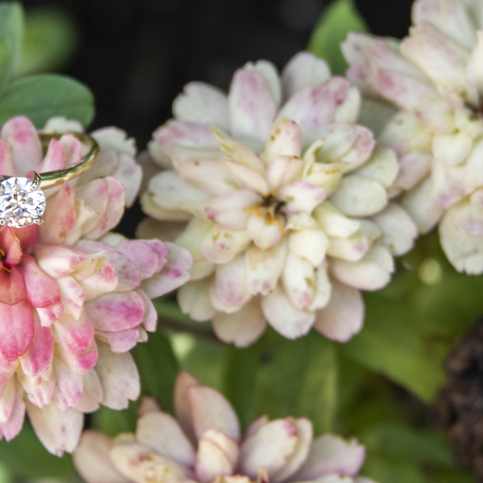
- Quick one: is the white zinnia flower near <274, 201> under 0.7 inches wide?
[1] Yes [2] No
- 2
